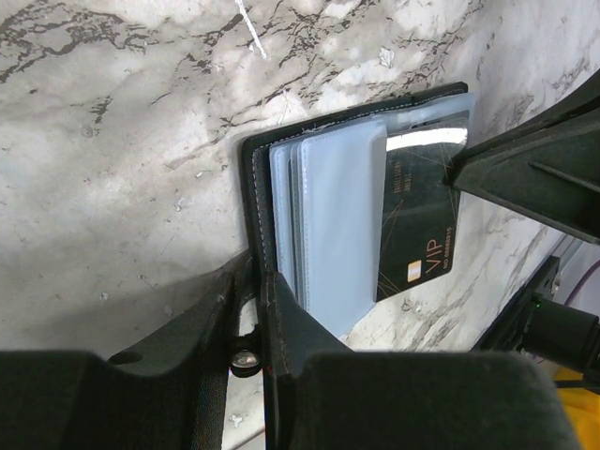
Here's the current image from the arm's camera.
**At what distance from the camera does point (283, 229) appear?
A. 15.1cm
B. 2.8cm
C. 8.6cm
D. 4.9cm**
A. 15.1cm

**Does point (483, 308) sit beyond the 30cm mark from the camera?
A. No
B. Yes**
B. Yes

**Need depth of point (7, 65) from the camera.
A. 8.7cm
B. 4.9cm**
A. 8.7cm

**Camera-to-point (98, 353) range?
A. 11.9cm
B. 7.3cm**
A. 11.9cm

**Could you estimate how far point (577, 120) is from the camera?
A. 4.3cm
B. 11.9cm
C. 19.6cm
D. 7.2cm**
C. 19.6cm

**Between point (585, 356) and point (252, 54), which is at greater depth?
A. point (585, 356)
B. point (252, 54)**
A. point (585, 356)

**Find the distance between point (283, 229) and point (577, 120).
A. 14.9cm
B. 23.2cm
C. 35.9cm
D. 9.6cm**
A. 14.9cm

